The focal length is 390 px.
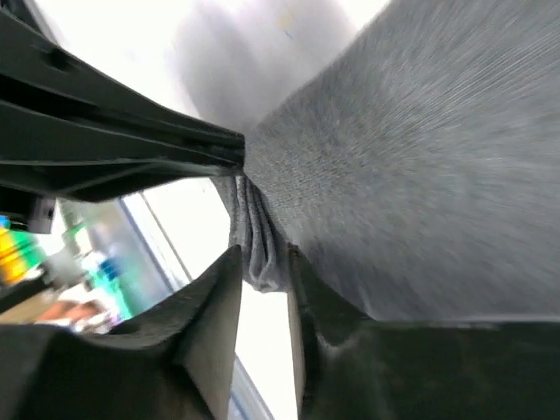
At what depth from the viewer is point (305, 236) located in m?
0.161

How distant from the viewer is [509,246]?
100 millimetres

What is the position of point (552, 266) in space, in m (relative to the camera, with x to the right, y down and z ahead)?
(0.065, 0.013, 0.093)

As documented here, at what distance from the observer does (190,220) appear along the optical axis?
291 mm

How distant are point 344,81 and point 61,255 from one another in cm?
114.1

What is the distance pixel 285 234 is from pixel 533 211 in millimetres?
100

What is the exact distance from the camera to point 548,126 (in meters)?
0.082

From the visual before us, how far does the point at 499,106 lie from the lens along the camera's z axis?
88mm

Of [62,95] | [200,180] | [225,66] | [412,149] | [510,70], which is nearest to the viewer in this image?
[510,70]

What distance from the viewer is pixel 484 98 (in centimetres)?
9.0

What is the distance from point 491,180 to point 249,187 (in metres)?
0.104

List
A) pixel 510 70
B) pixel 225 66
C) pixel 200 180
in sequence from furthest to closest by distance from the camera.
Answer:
pixel 200 180 > pixel 225 66 > pixel 510 70

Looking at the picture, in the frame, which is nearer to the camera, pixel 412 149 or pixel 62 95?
pixel 412 149

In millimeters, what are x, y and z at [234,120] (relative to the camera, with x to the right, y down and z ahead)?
(-21, -41, 181)

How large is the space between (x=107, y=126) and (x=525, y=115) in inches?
5.14

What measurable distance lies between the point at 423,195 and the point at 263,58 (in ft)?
0.258

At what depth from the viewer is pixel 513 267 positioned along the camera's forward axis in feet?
0.330

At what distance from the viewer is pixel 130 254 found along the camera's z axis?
54.3 centimetres

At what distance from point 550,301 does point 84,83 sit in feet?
0.508

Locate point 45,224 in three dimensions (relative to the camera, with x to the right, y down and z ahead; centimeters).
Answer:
(-10.7, 0.7, 17.8)

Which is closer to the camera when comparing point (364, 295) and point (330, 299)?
point (330, 299)

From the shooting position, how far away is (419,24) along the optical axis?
0.094 metres
